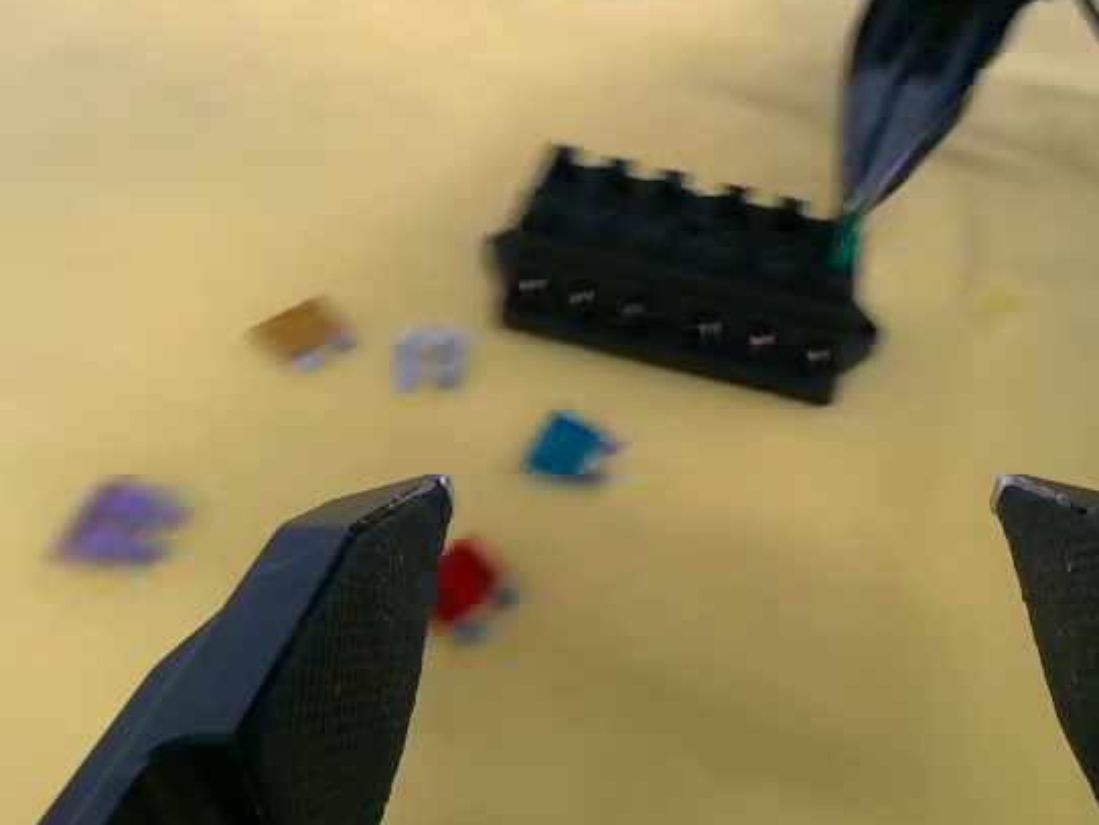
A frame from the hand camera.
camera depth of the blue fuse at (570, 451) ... 0.190m
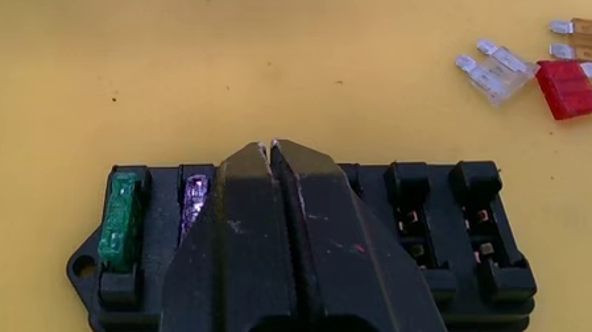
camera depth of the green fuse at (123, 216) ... 0.122m
